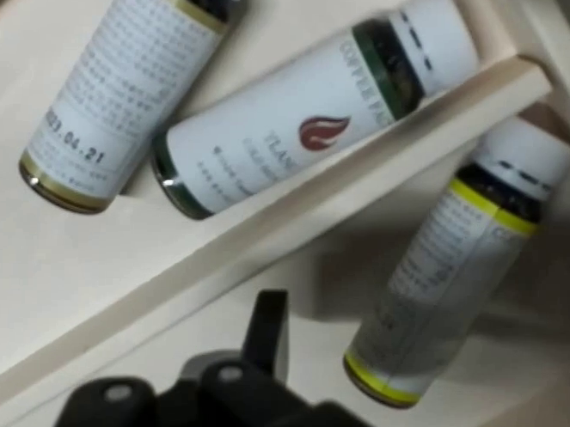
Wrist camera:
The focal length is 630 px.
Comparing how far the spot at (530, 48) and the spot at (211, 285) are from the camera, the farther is the spot at (211, 285).
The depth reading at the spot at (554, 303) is 168 millimetres.
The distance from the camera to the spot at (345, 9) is 154 millimetres.
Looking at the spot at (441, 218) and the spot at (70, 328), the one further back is the spot at (70, 328).
